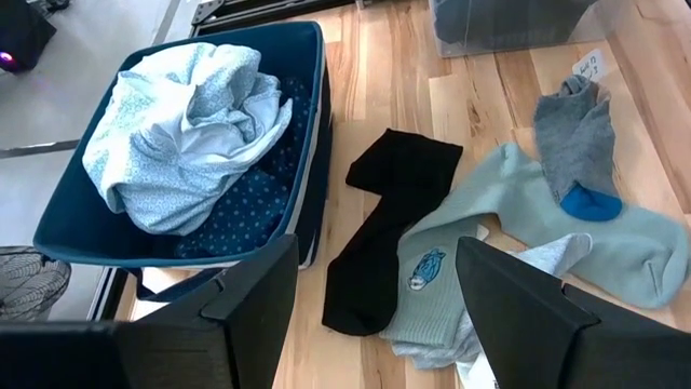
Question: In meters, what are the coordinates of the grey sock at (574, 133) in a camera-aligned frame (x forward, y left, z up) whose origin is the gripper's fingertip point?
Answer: (0.264, -0.234, 0.089)

